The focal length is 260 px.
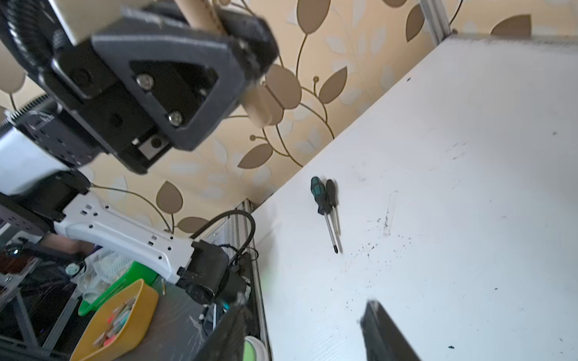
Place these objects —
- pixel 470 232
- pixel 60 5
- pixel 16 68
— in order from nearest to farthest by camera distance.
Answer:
1. pixel 60 5
2. pixel 470 232
3. pixel 16 68

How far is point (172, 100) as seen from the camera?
139mm

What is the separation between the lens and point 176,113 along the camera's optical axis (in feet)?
0.461

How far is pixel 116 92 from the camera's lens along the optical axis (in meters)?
0.140

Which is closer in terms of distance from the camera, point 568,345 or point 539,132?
point 568,345

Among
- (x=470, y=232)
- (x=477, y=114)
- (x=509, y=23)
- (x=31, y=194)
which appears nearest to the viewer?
(x=470, y=232)

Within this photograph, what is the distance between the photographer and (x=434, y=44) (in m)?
0.734

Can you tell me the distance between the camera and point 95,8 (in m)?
0.139

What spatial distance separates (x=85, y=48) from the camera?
0.410 feet

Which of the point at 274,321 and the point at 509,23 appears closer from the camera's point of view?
the point at 274,321

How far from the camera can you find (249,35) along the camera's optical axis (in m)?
0.106

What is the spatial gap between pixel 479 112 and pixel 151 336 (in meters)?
0.870

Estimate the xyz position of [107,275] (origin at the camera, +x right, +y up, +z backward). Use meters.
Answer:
(-0.556, -0.271, -0.859)

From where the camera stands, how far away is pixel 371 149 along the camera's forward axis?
585 millimetres

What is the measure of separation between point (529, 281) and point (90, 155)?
0.456 meters

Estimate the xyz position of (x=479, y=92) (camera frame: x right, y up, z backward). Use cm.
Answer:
(36.9, 16.0, -47.9)

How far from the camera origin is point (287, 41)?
651 millimetres

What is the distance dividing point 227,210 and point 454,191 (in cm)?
62.9

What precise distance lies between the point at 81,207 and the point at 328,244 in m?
0.409

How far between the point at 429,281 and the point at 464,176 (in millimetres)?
169

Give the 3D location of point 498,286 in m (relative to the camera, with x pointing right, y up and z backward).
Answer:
(0.242, -0.114, -0.293)

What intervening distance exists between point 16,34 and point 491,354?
44.0cm

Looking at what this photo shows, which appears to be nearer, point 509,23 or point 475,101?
point 475,101
